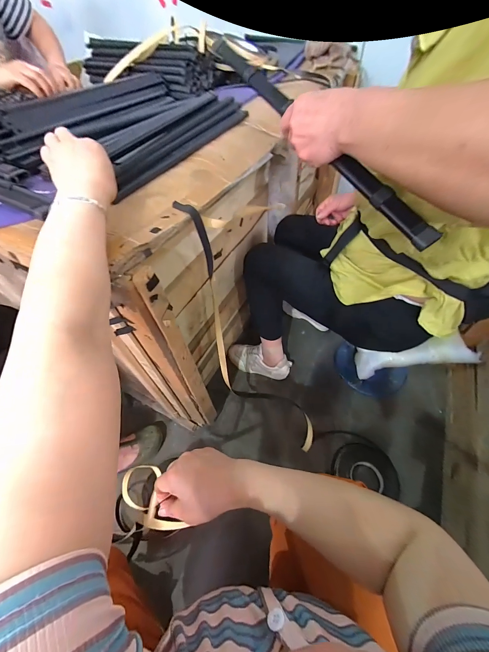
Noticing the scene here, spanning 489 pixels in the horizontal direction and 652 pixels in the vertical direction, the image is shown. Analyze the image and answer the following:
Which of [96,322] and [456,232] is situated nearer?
[96,322]

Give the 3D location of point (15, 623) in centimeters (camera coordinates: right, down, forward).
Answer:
(-9.0, 11.6, 10.3)

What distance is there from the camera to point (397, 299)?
1.547ft

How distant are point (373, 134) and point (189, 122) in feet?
1.501

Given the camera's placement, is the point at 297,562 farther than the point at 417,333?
No

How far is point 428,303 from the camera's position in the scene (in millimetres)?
429

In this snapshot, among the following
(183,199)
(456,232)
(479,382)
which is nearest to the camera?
(456,232)

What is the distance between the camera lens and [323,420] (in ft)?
2.757

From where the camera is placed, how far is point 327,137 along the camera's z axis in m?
0.286

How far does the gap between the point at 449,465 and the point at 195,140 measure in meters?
0.985

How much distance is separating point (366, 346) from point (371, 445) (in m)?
0.335

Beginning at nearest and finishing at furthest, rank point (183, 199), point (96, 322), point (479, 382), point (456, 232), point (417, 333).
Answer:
1. point (96, 322)
2. point (456, 232)
3. point (183, 199)
4. point (417, 333)
5. point (479, 382)

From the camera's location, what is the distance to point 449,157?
186mm

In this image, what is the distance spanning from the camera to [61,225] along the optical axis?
0.256m

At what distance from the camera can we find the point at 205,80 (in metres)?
0.811

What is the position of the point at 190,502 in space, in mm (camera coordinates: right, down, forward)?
(-59, 193, 290)

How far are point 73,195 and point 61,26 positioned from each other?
2.068 m

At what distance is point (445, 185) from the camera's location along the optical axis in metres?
0.198

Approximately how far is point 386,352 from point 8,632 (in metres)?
0.662

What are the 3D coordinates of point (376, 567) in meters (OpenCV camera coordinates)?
(0.127, 0.232, 0.254)

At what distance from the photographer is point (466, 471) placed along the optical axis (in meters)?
0.630

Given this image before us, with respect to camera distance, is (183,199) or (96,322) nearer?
(96,322)

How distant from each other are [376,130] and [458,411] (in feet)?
2.631
